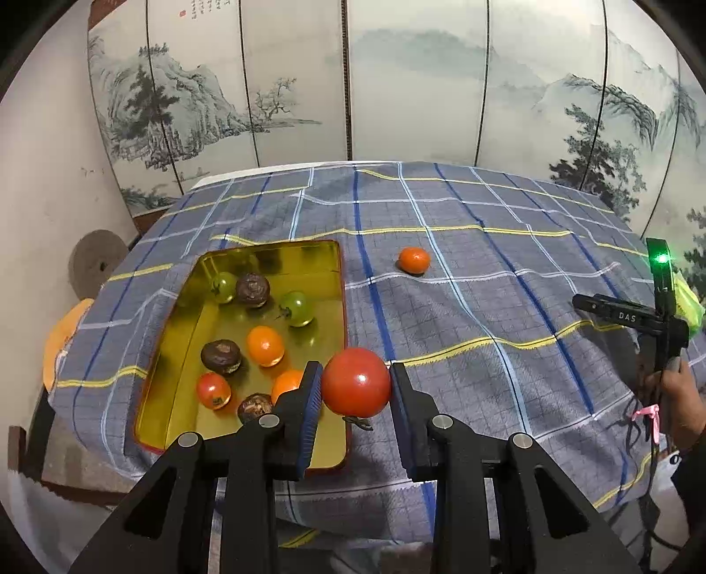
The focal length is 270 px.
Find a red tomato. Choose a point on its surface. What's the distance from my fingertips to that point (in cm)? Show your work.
Where the fingertips would meet: pixel (353, 369), depth ≈ 13.1 cm
Red tomato: pixel (355, 382), depth ≈ 9.8 cm
Forward = object depth − fingertip depth = 9.8 − 13.1 = -3.3 cm
Right of the fingertips ≈ 0.1 cm
Down from the fingertips ≈ -0.4 cm
Total distance = √(forward² + right² + down²) = √((-3.3)² + 0.1² + (-0.4)²) = 3.3 cm
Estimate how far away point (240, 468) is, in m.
0.054
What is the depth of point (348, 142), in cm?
88.2
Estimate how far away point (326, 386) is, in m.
0.102
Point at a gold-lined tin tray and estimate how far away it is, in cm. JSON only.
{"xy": [185, 349], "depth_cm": 24.7}
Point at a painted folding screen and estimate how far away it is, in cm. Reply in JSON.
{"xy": [397, 88], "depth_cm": 71.5}
